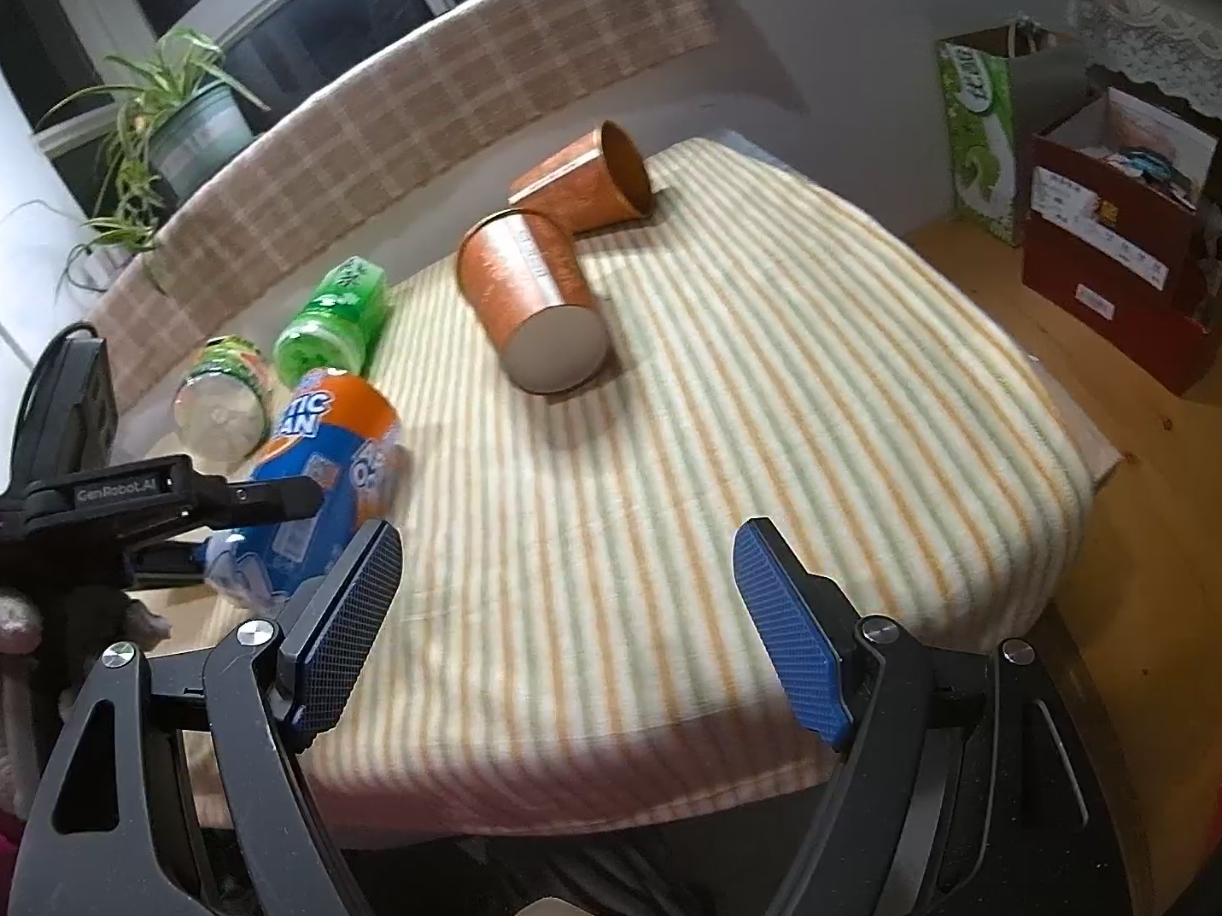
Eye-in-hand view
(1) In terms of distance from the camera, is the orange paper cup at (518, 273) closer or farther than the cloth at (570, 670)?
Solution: farther
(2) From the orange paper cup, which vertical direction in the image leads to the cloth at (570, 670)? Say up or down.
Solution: down
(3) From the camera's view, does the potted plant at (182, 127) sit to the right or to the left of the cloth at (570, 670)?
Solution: left
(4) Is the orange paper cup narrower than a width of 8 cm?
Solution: yes
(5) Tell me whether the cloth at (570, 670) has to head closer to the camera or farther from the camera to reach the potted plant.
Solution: farther
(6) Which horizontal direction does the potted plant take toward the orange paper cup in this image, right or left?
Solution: right
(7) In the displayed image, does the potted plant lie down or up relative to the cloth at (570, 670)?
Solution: up
